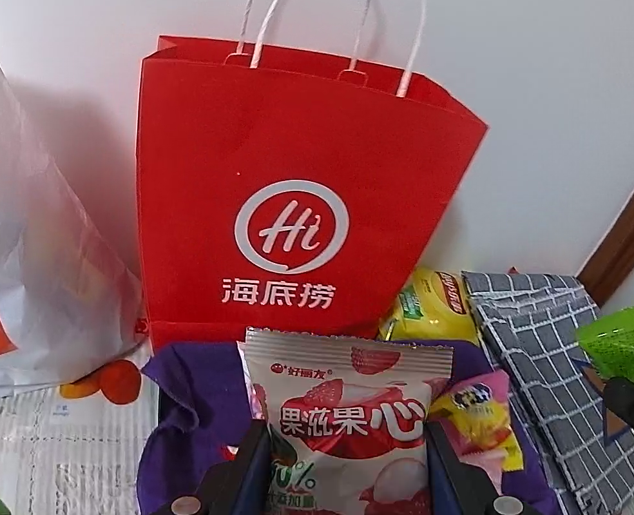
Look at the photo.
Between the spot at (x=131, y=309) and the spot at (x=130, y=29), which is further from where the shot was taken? The spot at (x=131, y=309).
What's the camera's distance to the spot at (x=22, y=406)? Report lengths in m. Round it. 0.26 meters.
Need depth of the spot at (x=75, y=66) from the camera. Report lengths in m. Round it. 0.25 meters.
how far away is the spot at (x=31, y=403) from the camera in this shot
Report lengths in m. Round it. 0.27 meters.
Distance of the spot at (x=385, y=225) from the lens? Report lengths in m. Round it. 0.30 meters.
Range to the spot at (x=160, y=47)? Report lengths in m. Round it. 0.27 meters.
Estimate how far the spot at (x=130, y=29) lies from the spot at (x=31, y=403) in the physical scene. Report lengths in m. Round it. 0.32 meters.
